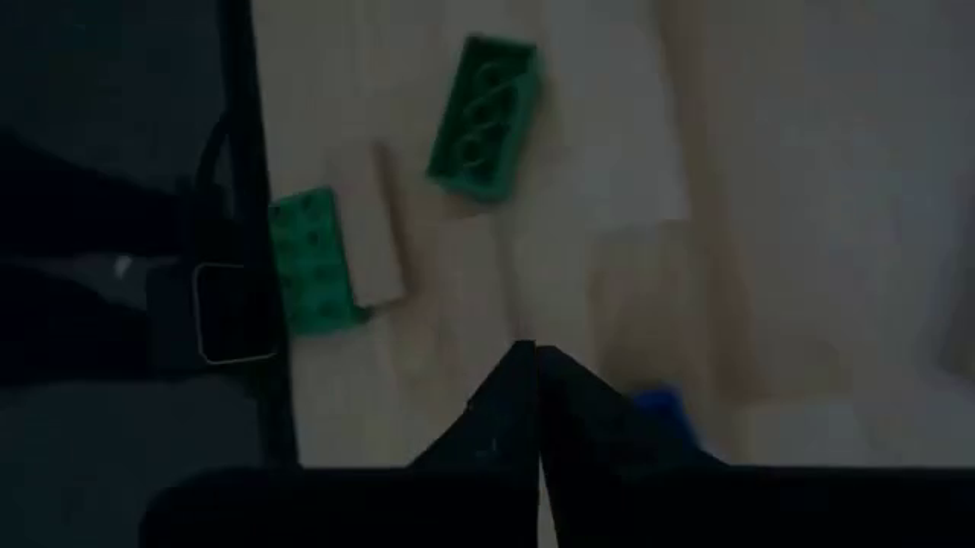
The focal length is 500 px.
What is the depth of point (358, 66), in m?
0.25
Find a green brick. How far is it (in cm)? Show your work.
Pixel: (485, 122)
Opposite edges: (465, 193), (506, 40)
Size in the image = sqrt((506 - 465)**2 + (193 - 40)**2) = 158 px
Physical size ~ 6.6 cm
Depth = focal length * physical size / size in the image = 500 * 6.6 / 158 = 20.9 cm
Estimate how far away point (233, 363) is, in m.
0.21
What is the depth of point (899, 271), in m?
0.19
